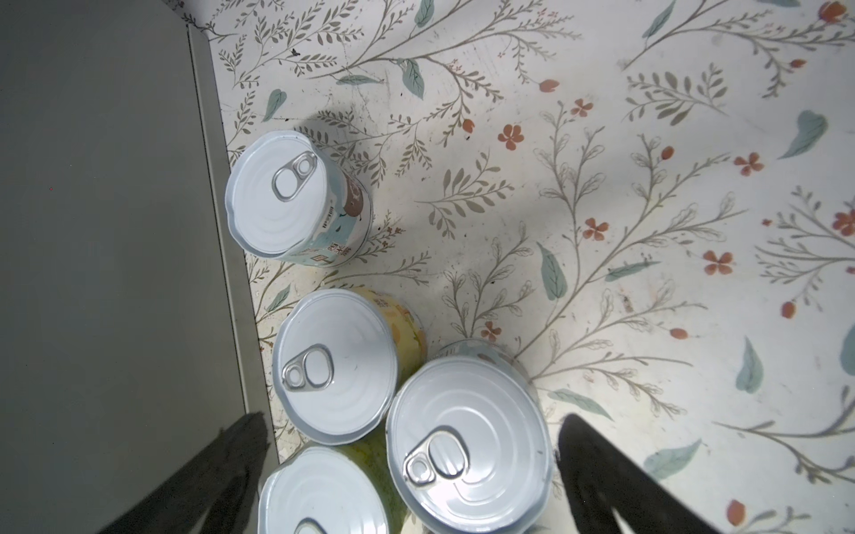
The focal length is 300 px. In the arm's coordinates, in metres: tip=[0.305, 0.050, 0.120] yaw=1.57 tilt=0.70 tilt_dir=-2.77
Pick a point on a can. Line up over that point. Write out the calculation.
Can: at (298, 208)
Going straight down, the gripper lands at: (439, 392)
Gap right in the picture ≈ -0.082 m
Gap up in the picture ≈ 0.094 m
Picture right, in the arm's axes = (cos(yaw), sin(yaw)) = (cos(1.57), sin(1.57)) = (0.001, 1.000)
Picture up, in the arm's axes = (-sin(yaw), cos(yaw)) = (-1.000, 0.001)
Move = gap right · picture right + gap up · picture up = -0.082 · (0.001, 1.000) + 0.094 · (-1.000, 0.001) = (-0.094, -0.082) m
Target = tip + move = (0.305, 0.050) + (-0.094, -0.082) = (0.211, -0.032) m
Length of the move = √((-0.094)² + (-0.082)²) = 0.125 m
Lined up before the move (within 0.02 m)? 0.125 ≥ 0.02, so no
